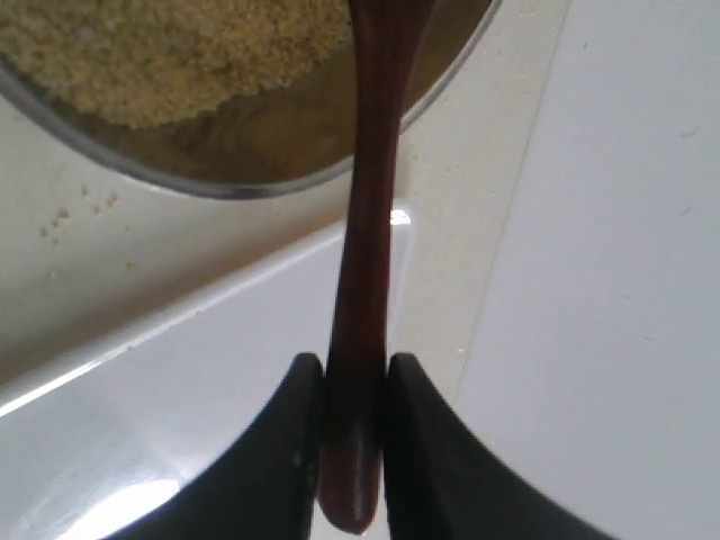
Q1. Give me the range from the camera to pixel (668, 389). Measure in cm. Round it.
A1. It's 40 centimetres away.

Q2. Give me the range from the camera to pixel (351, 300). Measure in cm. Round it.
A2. It's 11 centimetres away.

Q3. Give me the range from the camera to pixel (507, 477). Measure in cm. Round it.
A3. It's 7 centimetres away.

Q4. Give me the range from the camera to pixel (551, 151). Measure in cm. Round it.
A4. It's 39 centimetres away.

